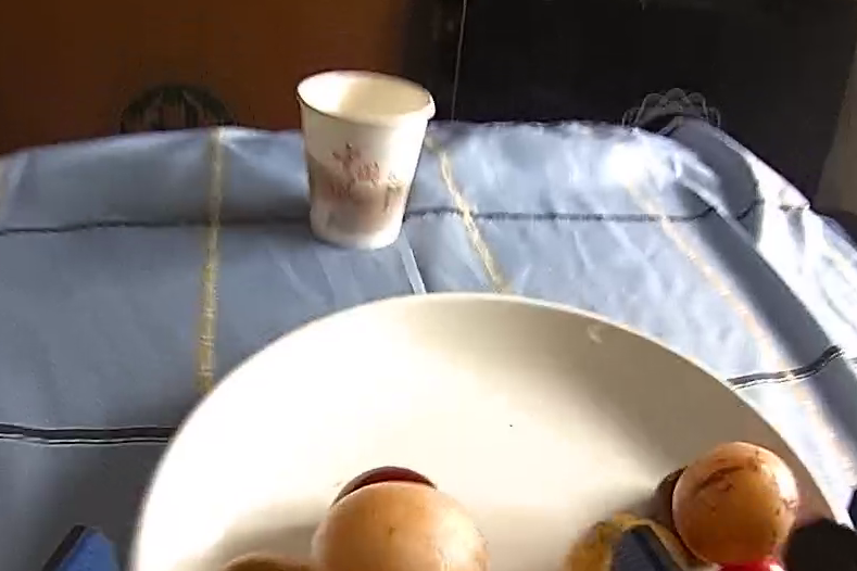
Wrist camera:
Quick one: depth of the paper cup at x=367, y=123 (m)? Approximately 0.324 m
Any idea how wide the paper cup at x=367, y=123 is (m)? Approximately 0.060 m
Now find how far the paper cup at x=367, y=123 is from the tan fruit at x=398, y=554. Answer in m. Approximately 0.233 m
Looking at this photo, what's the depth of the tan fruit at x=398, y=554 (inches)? Approximately 6.4 in
